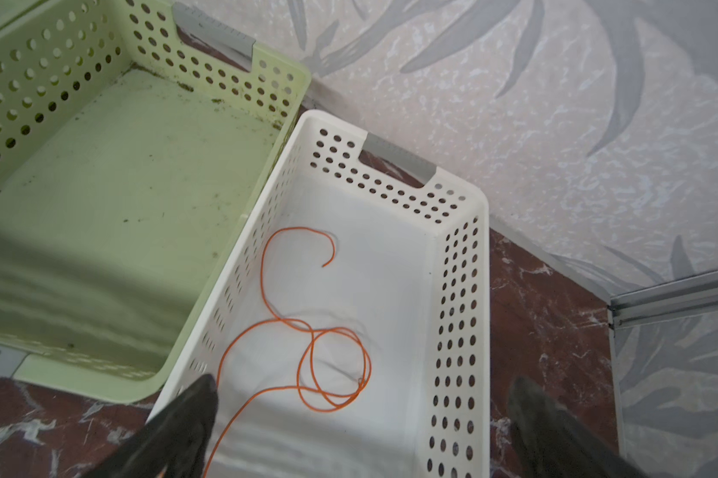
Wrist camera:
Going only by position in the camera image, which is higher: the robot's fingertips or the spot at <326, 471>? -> the robot's fingertips
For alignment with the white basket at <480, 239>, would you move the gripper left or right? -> right
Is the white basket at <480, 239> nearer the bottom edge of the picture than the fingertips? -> no
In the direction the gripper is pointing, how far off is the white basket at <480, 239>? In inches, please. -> 7.5
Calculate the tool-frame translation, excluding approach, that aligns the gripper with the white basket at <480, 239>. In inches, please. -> 4.6 right and 2.2 down
